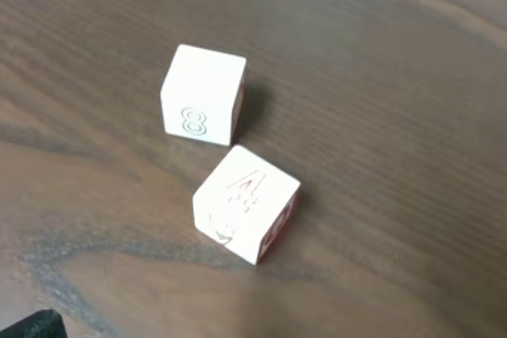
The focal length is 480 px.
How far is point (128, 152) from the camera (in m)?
0.214
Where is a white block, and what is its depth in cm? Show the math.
Pixel: (201, 93)
Edges: (192, 137), (210, 51)
Size in pixels = sqrt((210 - 192)**2 + (137 - 51)**2) = 88 px
Real size ~ 3.8 cm
Depth = focal length * real size / size in pixels = 480 * 3.8 / 88 = 20.7 cm
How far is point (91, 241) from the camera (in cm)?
19.1
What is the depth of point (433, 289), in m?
0.202
